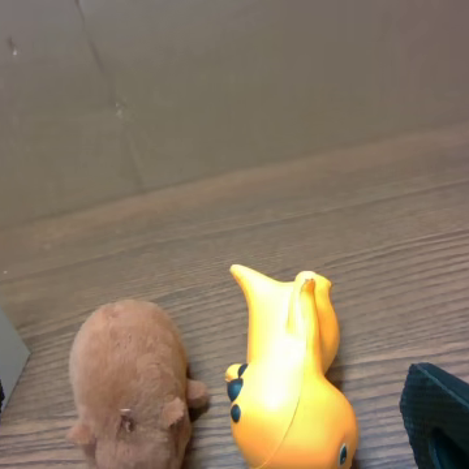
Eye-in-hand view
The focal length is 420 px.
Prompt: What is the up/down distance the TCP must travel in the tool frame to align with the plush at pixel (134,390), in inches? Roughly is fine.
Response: down 4 inches

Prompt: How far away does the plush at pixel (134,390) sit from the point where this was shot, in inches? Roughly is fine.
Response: 9 inches

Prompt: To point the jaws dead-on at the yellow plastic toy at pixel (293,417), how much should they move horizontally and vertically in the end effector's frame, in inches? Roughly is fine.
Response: right 2 inches, down 4 inches

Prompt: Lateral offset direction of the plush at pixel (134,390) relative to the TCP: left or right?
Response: left

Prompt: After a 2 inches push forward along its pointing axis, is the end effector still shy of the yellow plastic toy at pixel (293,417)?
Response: yes

